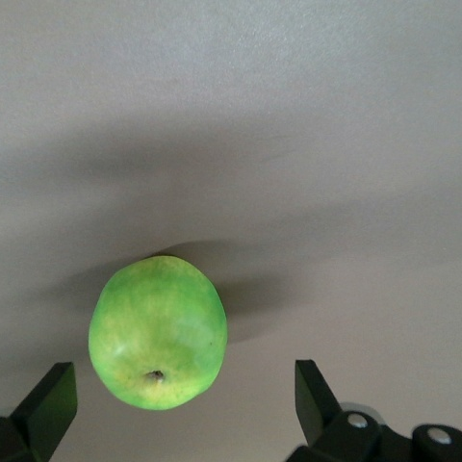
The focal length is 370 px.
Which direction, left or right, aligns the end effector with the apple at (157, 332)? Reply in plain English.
Horizontally, the apple at (157, 332) is offset from the gripper to the left.
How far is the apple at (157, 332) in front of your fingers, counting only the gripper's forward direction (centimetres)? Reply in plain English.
Only counting the approach direction, the apple at (157, 332) is forward of the fingertip plane by 2.2 cm.
